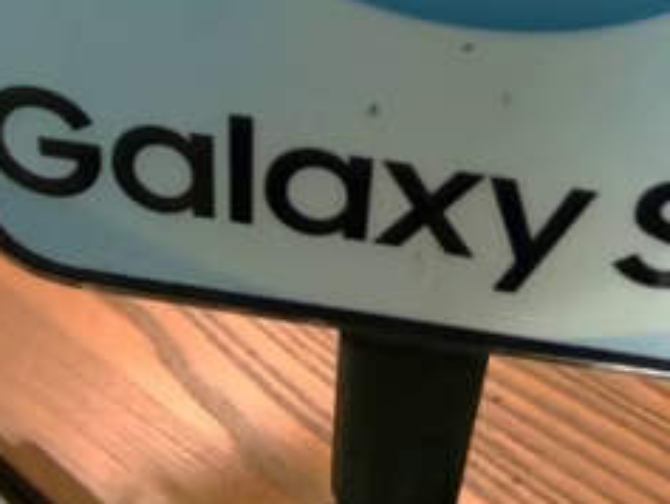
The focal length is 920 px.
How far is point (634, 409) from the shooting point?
12.98 inches

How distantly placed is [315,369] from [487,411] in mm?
83

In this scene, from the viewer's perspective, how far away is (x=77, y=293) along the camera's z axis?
1.628 ft

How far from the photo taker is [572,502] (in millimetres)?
340

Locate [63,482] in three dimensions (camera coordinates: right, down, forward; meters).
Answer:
(-0.140, 0.120, 0.493)

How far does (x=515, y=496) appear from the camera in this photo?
35.3cm

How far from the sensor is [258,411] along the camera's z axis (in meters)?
0.424

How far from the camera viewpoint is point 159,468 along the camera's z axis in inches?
17.97

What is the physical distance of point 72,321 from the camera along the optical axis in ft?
1.631

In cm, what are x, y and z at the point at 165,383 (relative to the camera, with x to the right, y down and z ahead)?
(-8.2, 6.4, 45.8)

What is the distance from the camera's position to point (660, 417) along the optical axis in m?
0.324

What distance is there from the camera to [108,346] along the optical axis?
48.1 centimetres

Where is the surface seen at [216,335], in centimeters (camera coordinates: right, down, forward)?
(-5.5, 3.9, 44.1)

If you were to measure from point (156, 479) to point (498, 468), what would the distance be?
0.596ft
